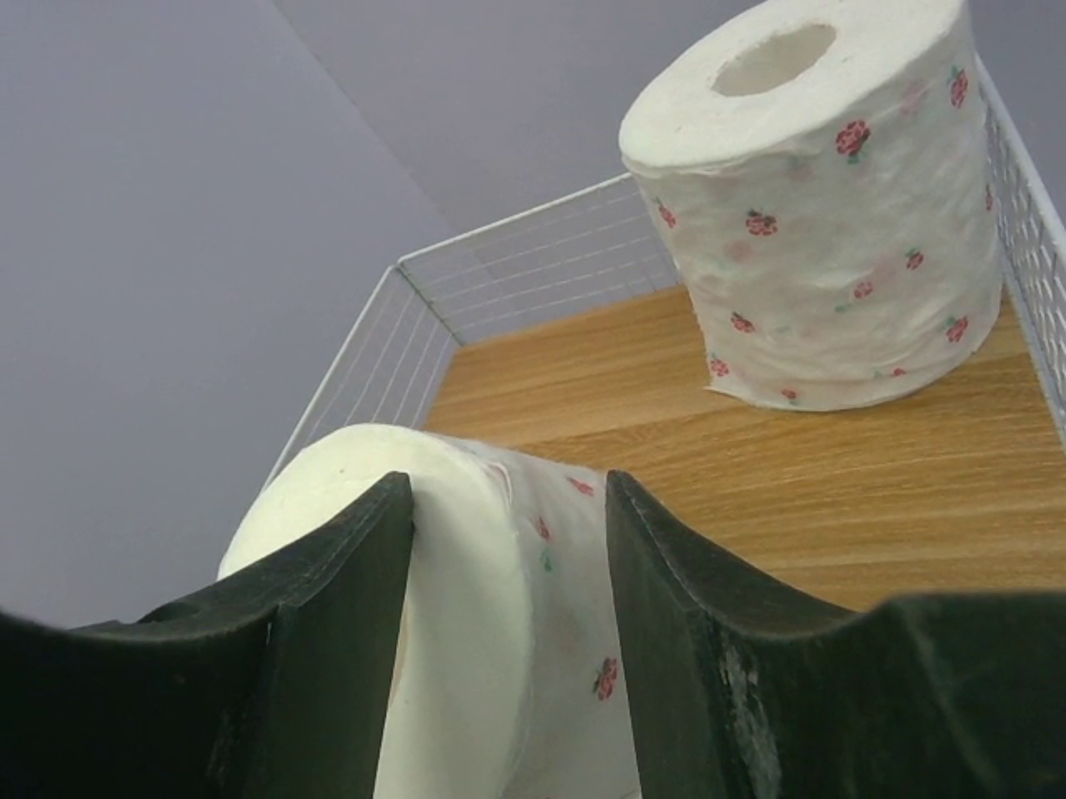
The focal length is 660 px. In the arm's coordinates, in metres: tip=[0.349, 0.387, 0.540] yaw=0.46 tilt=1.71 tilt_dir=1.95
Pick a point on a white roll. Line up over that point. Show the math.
White roll: pixel (805, 153)
Going straight down, the gripper lands at: (510, 489)
Error right in the picture ≈ 0.093 m
Error up in the picture ≈ 0.077 m
Picture right, in the arm's axes = (cos(yaw), sin(yaw)) = (cos(0.46), sin(0.46)) = (0.896, 0.444)
Picture up, in the arm's axes = (-sin(yaw), cos(yaw)) = (-0.444, 0.896)
Move = error right * picture right + error up * picture up = 0.093 * (0.896, 0.444) + 0.077 * (-0.444, 0.896) = (0.049, 0.110) m
Target = tip + move = (0.349, 0.387) + (0.049, 0.110) = (0.398, 0.497) m
Length of the move = sqrt(0.049^2 + 0.110^2) = 0.120 m
Already lined up (within 0.02 m)? 0.120 >= 0.02, so no
